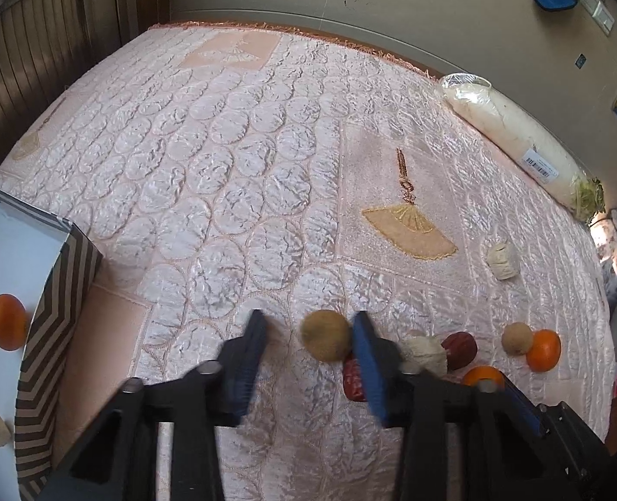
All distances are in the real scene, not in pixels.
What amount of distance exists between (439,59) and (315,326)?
66.1 cm

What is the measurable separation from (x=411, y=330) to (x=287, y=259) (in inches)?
3.23

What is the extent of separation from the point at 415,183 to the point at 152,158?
0.200 metres

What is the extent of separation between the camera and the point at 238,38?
274mm

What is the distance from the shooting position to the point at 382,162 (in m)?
0.199

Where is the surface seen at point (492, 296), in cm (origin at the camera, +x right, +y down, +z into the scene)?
(14.0, 3.4, 16.5)

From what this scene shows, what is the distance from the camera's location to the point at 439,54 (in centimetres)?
43.9

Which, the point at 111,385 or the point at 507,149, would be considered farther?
the point at 507,149

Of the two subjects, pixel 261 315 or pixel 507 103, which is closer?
pixel 261 315

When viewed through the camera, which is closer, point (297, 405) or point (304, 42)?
point (297, 405)

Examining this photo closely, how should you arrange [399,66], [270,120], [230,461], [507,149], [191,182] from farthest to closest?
[399,66] > [507,149] > [270,120] > [191,182] > [230,461]

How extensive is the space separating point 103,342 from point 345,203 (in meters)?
0.168

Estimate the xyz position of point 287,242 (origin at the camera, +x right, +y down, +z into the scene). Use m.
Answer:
(-0.012, -0.005, 0.149)

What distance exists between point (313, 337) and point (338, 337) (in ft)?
0.037

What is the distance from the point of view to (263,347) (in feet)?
0.364

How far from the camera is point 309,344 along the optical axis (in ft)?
0.375

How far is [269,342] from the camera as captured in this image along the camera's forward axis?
12.4 centimetres

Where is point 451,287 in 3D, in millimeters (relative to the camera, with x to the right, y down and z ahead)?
(96, 24, 160)

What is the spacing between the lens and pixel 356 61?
0.290 meters

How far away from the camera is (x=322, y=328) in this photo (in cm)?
11.3

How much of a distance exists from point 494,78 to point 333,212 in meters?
0.668

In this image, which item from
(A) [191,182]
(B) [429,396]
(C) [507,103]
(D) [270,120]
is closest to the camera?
(B) [429,396]

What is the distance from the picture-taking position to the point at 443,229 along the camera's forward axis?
0.181 metres
